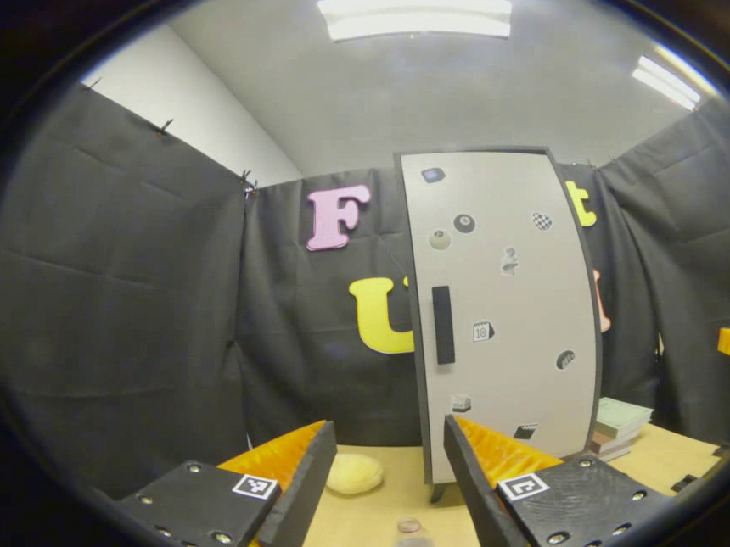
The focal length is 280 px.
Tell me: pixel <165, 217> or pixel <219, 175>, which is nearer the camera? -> pixel <165, 217>
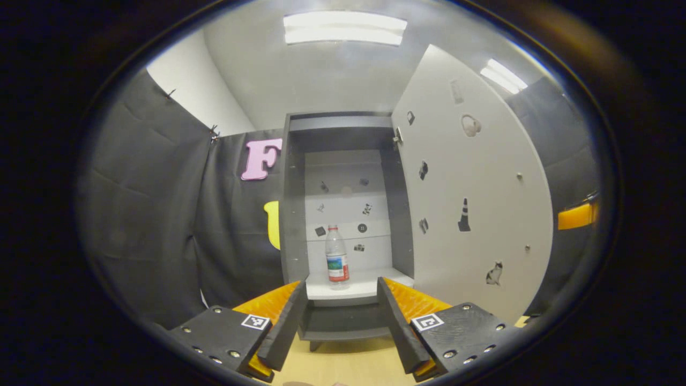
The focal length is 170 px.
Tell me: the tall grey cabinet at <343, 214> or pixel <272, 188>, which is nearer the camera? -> the tall grey cabinet at <343, 214>
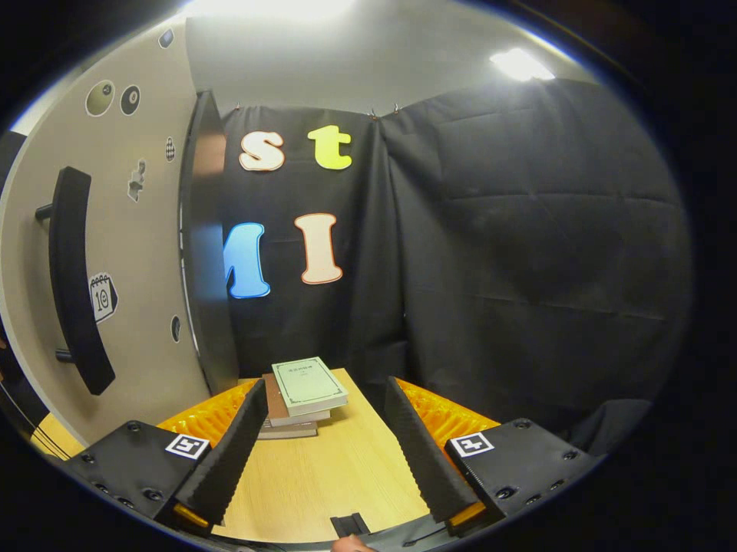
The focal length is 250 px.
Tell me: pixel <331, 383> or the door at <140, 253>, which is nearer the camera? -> the door at <140, 253>
